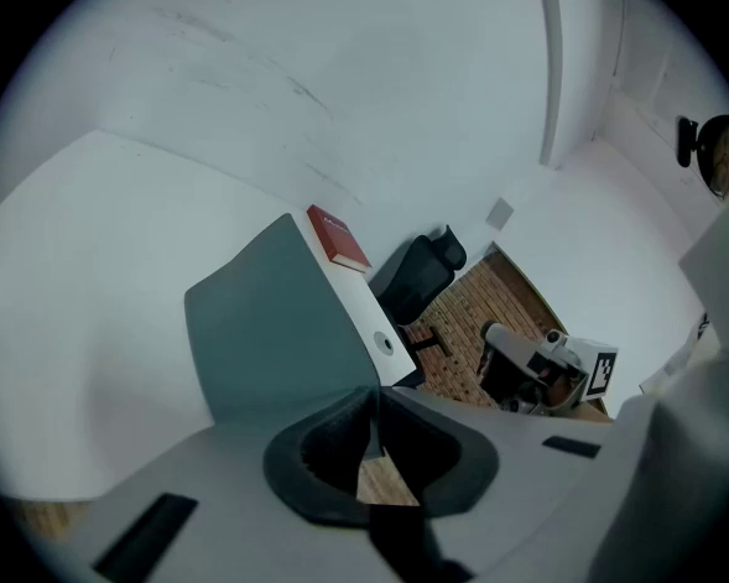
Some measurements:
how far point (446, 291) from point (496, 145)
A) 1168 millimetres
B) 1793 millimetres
A
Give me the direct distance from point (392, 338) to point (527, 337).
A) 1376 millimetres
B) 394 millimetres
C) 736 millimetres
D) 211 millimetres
A
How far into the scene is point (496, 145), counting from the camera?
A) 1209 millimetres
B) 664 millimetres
B
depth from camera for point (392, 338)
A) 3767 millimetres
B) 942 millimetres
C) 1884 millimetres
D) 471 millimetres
D
